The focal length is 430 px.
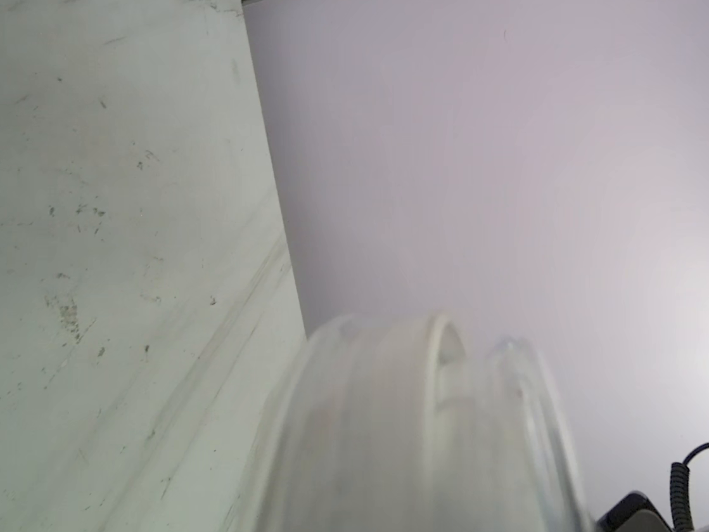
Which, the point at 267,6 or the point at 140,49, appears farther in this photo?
the point at 267,6

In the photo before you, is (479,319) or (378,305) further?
(378,305)

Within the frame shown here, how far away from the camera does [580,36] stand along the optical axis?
1.847ft

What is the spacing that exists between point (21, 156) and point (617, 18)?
0.697 metres

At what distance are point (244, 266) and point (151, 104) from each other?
196mm

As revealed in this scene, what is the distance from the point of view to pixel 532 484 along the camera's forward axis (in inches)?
4.14

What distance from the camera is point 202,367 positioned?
472 mm

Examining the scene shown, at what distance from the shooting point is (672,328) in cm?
59.0

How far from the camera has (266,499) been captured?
109mm

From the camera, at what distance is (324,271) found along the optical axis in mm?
741

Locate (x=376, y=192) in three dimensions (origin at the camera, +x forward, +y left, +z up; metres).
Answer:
(0.696, -0.038, 0.113)

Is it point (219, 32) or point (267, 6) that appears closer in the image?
point (219, 32)

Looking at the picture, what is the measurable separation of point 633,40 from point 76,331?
0.722 m

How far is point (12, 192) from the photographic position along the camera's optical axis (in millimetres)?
326

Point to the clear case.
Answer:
(424, 467)

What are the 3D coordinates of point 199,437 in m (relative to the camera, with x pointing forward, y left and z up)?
(0.454, 0.136, -0.145)

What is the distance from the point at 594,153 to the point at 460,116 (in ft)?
0.703

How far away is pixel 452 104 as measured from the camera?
0.638 m
